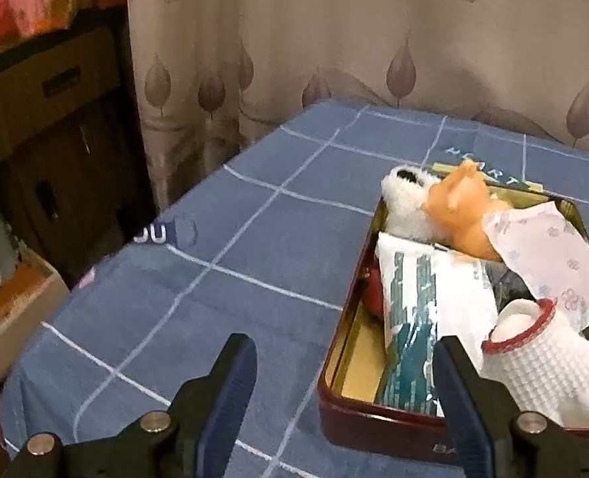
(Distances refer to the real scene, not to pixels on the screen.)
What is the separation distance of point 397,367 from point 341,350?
0.03m

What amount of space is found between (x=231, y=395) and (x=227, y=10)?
2.220 ft

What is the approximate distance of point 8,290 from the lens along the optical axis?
736mm

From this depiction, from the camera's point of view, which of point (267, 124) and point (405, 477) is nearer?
point (405, 477)

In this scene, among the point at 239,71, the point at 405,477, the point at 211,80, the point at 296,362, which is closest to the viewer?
the point at 405,477

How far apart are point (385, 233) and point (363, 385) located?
105 millimetres

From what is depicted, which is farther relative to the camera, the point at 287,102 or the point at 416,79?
the point at 287,102

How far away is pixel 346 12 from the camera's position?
55.8 cm

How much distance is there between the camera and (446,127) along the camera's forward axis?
54.6 centimetres

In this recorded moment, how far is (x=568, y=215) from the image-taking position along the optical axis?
30.0 centimetres

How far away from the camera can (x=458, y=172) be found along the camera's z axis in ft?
0.87

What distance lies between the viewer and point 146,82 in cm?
62.7

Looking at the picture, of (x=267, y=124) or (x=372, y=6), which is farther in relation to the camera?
(x=267, y=124)

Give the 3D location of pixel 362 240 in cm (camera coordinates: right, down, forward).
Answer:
(6.0, 0.1, 36.0)

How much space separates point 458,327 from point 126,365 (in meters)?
0.22

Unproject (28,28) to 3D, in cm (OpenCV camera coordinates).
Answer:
(-50.7, -37.9, 56.4)

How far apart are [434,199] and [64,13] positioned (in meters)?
0.73

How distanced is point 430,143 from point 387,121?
0.09 m

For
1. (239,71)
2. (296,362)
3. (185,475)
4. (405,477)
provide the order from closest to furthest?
(185,475), (405,477), (296,362), (239,71)

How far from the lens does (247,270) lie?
0.34 m

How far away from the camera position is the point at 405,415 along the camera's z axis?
0.577ft

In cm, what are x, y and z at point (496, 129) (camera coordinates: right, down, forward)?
(29.7, -16.4, 53.9)

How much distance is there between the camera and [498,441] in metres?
0.07
